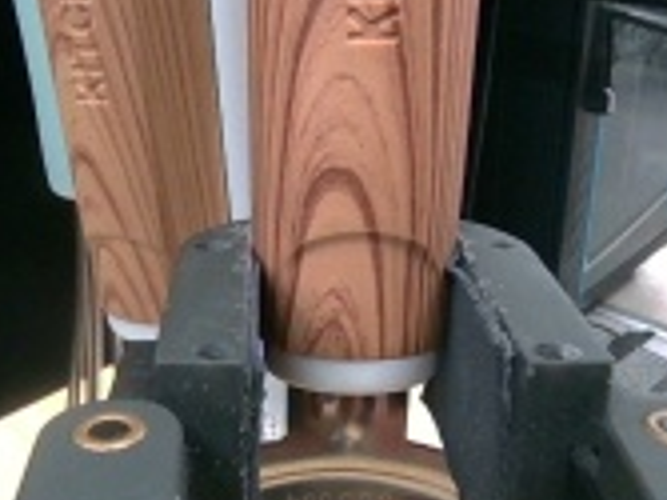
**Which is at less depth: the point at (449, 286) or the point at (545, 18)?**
the point at (449, 286)

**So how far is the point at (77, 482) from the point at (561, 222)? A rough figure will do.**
158 cm

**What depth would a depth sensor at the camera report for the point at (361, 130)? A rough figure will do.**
9 cm

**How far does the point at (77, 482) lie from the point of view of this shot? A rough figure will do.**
6 cm

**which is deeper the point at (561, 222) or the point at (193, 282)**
the point at (561, 222)

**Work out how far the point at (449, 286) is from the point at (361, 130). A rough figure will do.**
2 cm

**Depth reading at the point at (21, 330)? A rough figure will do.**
133 cm

